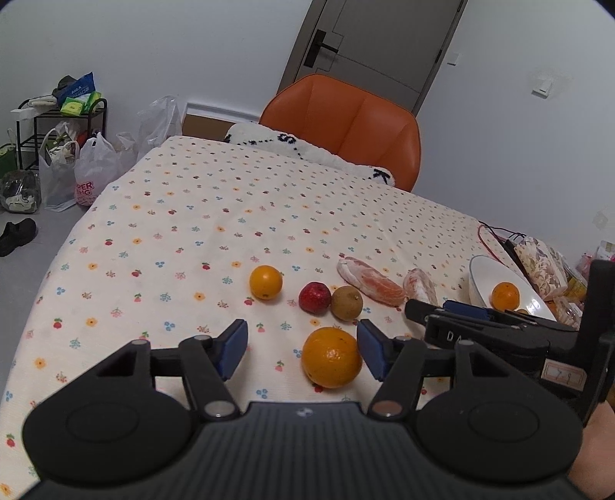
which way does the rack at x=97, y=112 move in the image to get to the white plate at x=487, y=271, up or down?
down
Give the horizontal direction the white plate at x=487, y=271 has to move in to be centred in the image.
left
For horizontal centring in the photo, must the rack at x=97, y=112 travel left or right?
right
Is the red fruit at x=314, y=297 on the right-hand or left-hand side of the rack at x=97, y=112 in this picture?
right
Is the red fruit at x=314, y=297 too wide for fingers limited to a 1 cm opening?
Yes
